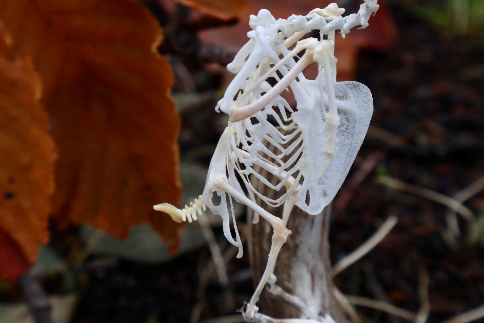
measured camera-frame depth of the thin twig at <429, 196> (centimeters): 22.2
